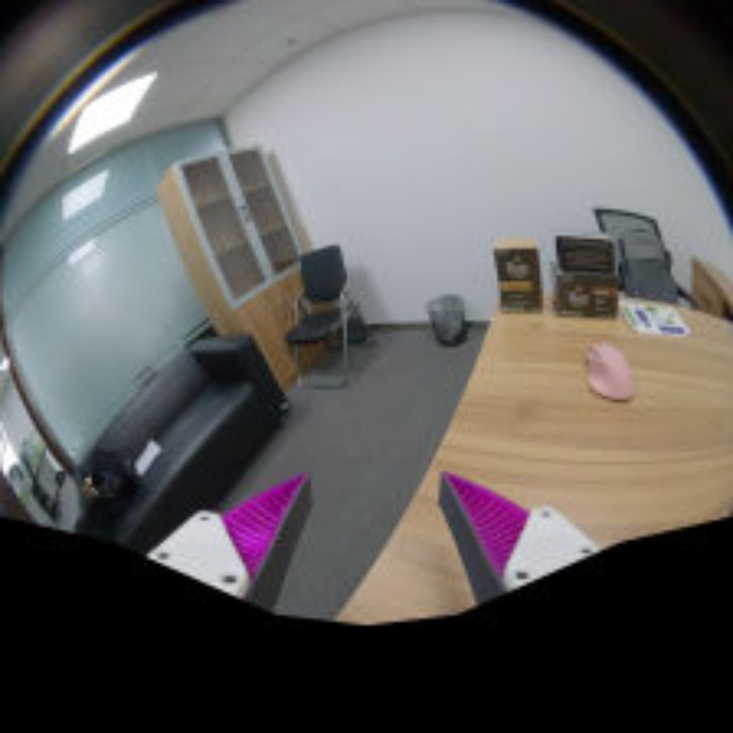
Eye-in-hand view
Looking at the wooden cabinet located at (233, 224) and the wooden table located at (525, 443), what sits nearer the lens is the wooden table.
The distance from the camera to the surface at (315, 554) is 0.93 m.
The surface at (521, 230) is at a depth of 1.38 m.
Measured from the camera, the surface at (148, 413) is 1.29 m away.
